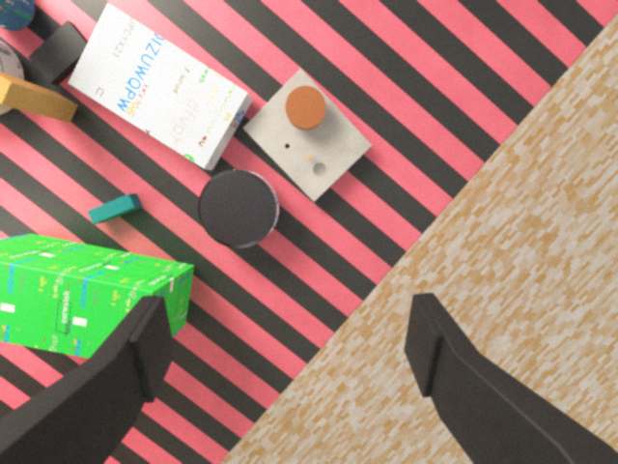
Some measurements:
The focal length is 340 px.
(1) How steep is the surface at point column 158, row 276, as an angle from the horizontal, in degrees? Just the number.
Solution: 90
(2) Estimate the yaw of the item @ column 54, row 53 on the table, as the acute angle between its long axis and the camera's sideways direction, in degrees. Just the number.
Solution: 38
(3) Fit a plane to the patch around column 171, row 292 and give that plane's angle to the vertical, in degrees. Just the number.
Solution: 0
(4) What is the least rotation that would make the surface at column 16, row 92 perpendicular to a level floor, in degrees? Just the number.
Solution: 0
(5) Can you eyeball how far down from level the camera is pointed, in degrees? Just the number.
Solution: 82
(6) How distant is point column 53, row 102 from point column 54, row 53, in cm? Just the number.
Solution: 6.2
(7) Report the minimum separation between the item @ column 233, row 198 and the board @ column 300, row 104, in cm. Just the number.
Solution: 2.2
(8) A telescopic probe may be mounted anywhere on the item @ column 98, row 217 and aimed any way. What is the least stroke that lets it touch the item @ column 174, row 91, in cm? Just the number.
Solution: 7.0
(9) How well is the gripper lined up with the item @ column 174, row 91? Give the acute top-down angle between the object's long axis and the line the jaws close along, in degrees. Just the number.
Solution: 32
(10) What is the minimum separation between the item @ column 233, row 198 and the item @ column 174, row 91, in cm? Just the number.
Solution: 1.3
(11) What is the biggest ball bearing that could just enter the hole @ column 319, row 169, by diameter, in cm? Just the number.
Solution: 1.5
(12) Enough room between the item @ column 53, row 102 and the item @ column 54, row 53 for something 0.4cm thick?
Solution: yes
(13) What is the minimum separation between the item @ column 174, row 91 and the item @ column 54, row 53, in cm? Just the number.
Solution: 1.0
